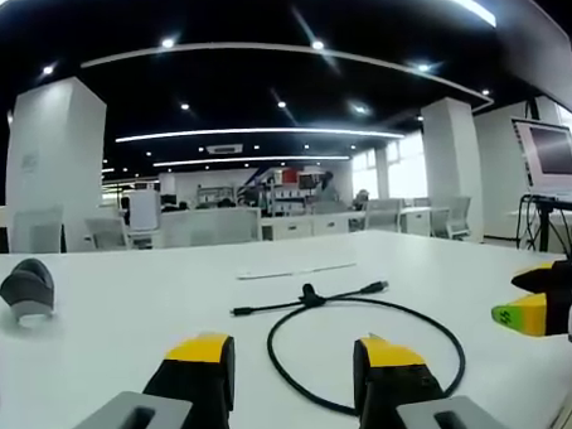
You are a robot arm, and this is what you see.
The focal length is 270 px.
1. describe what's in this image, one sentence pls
A gripper with yellow-tipped black fingers is over a white table with a black cable on it, in a large open office with a black ceiling and strip lights.
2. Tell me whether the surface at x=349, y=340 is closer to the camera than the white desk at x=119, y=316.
Yes.
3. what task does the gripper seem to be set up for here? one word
Grasping
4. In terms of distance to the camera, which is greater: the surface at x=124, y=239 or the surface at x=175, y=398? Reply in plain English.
The surface at x=124, y=239 is more distant.
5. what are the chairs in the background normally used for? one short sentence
They're for people to sit on.
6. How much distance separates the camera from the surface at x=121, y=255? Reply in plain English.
90.5 centimetres, roughly.
